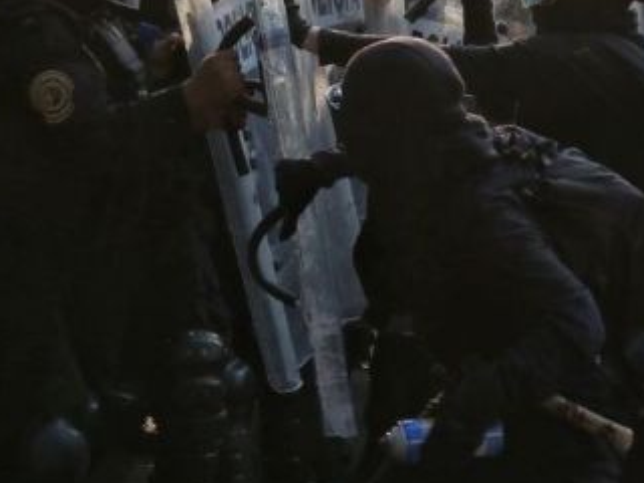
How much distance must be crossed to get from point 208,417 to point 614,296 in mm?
1804

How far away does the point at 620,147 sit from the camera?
562 cm

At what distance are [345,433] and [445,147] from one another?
209cm

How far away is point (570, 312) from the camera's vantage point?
4.67 meters

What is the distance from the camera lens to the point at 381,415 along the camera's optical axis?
7.47 m

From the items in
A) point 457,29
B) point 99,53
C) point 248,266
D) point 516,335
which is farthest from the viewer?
point 457,29

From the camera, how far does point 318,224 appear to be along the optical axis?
6.99 m

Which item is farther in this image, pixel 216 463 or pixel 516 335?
pixel 216 463

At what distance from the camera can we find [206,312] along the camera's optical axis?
6.62m

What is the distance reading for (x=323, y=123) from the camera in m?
6.95

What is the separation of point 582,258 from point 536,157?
0.22 m

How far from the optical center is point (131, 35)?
685cm

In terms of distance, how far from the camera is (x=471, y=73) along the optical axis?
5691mm

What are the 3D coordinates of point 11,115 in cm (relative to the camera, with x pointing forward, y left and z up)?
(552, 69, 28)

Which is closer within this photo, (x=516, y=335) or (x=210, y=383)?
(x=516, y=335)

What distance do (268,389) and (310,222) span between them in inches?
25.2

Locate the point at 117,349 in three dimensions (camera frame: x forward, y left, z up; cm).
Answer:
(633, 52, -28)

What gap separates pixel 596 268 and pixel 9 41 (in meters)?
1.47

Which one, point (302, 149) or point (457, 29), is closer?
point (302, 149)

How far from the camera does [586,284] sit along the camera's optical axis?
16.0ft

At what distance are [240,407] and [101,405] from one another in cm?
60

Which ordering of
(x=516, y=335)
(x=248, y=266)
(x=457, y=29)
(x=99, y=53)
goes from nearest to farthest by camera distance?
(x=516, y=335) → (x=99, y=53) → (x=248, y=266) → (x=457, y=29)

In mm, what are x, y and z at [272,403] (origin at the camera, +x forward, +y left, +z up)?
(7371, 147, -483)
